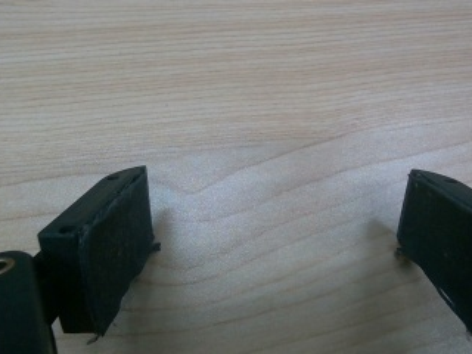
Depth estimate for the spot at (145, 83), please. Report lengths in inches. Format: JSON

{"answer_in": 5.2}

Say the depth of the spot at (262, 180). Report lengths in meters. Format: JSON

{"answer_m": 0.111}

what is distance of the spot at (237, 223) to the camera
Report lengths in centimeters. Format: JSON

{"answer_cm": 10.4}

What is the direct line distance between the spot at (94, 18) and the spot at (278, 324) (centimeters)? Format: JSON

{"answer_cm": 15.2}

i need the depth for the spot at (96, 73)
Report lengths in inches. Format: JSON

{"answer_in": 5.3}

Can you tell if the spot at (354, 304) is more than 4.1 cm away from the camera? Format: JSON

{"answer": true}

